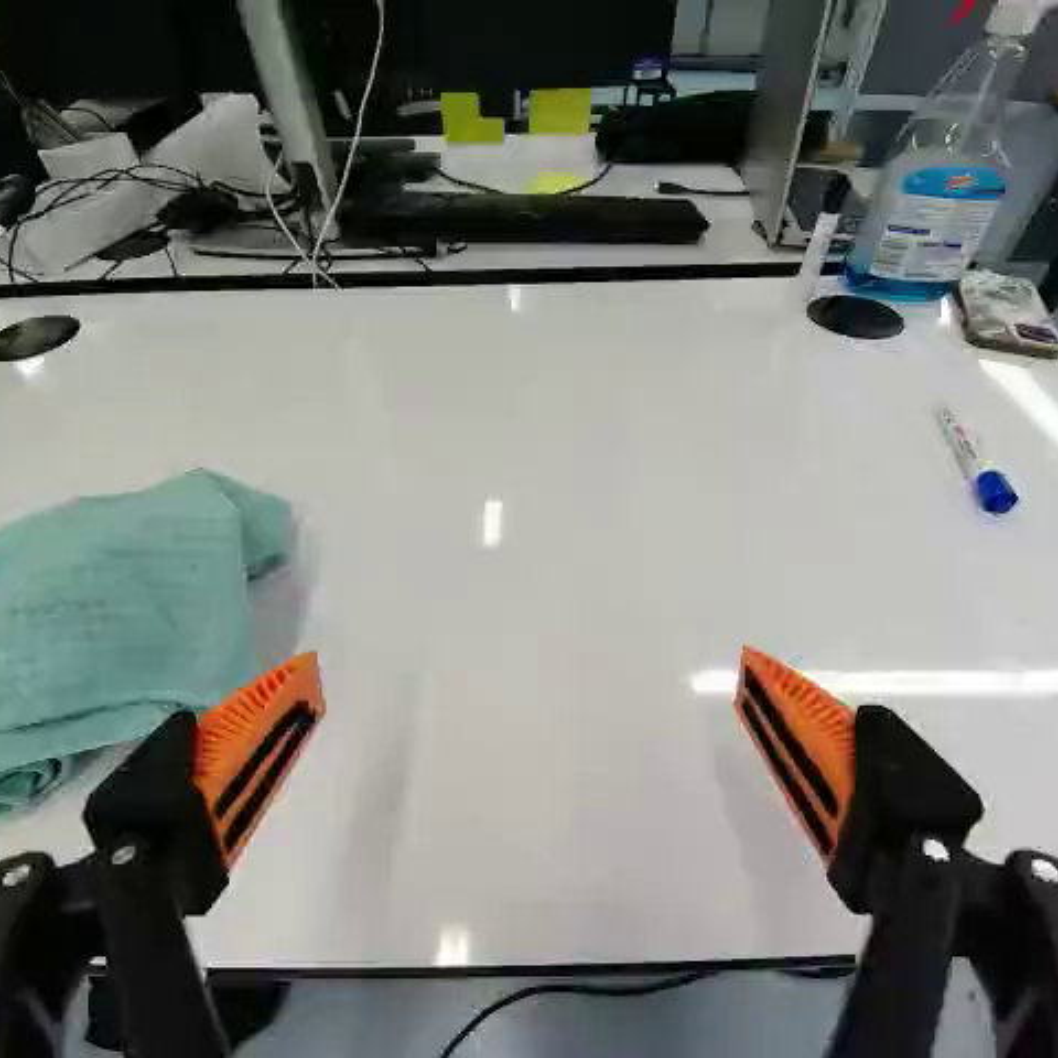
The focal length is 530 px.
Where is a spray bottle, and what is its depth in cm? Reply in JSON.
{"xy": [940, 188], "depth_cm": 47.0}
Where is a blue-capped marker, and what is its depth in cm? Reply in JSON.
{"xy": [995, 494], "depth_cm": 34.1}
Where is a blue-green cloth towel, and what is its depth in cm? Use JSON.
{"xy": [93, 616], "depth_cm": 23.3}
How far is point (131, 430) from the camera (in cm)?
41.8
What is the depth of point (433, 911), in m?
0.207
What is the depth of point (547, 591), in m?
0.309
